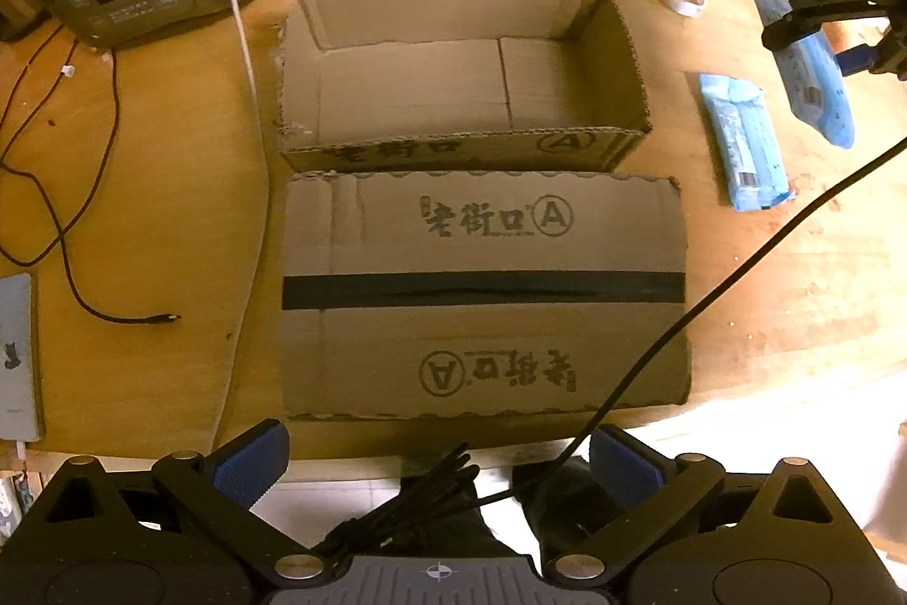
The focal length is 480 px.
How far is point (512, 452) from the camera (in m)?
0.316
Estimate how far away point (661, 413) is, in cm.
32.3
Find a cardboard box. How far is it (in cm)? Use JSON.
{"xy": [461, 293], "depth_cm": 24.1}
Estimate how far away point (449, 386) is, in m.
0.238
